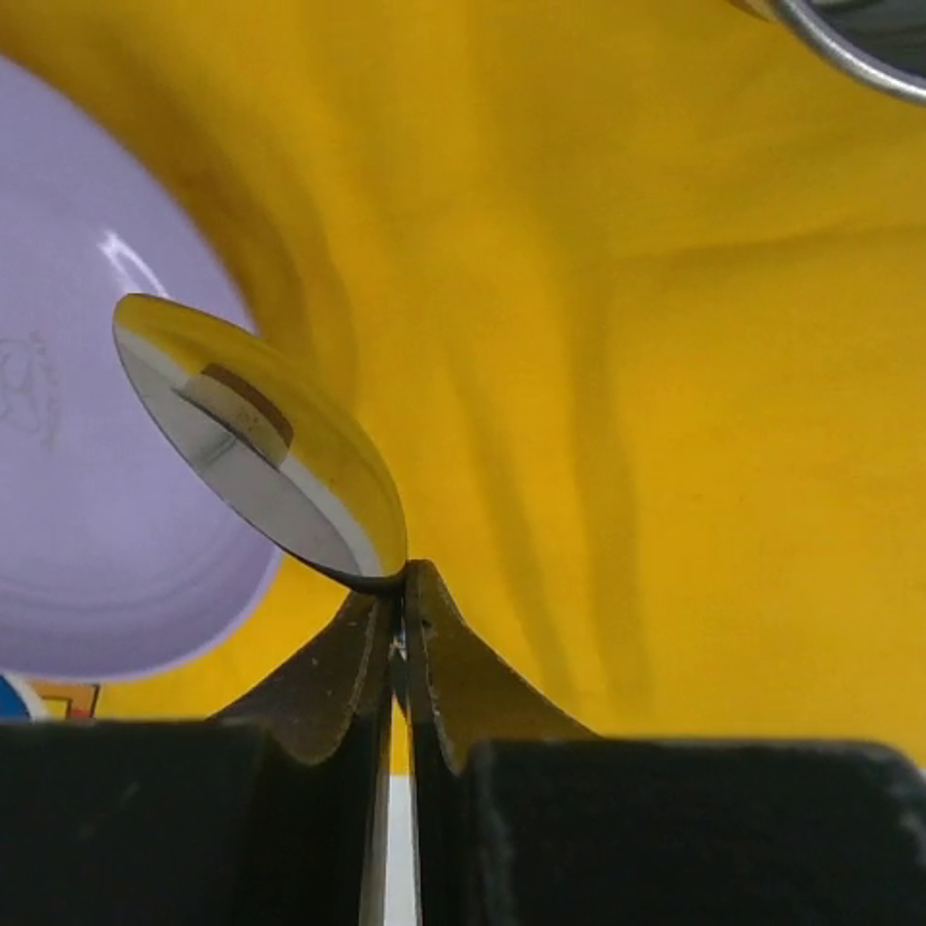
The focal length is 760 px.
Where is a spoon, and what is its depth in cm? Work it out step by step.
Pixel: (276, 448)
Endpoints: (120, 302), (403, 566)
Size in the image = sqrt((403 - 120)^2 + (566 - 302)^2) = 387 px
Physical size ≈ 6.2 cm
Depth = focal length * physical size / size in the image = 760 * 6.2 / 387 = 12.2 cm
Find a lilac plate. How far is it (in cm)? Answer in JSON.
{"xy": [2, 512], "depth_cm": 24.6}
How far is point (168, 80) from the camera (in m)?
0.17
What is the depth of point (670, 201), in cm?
16.7
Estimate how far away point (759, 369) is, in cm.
18.5
